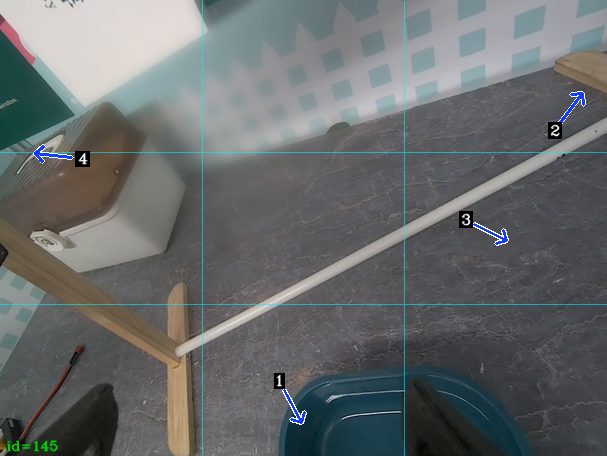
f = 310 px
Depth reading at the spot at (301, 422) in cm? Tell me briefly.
Roughly 27 cm.
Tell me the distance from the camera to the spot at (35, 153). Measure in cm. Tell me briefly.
Its depth is about 51 cm.
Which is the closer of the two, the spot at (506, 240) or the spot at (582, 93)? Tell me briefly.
The nearer one is the spot at (506, 240).
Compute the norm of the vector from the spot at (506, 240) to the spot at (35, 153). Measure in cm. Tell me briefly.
Approximately 74 cm.
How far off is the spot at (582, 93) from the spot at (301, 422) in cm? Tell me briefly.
Approximately 46 cm.
